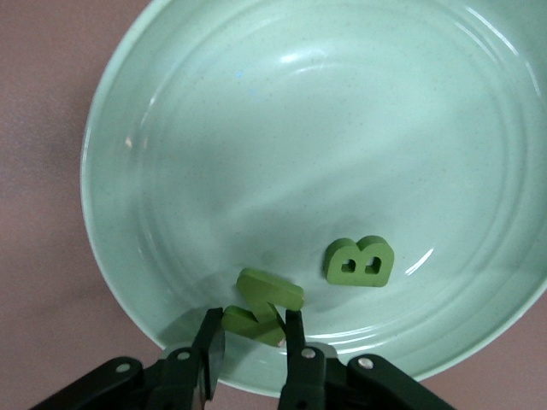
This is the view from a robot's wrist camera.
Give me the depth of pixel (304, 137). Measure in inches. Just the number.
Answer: 5.4
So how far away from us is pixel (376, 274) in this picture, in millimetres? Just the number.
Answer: 156
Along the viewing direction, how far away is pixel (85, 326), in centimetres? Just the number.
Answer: 17.3
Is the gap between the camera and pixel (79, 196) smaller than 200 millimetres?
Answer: Yes.
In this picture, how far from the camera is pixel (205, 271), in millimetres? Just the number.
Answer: 158
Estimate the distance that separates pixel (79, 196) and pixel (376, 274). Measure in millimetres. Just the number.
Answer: 140
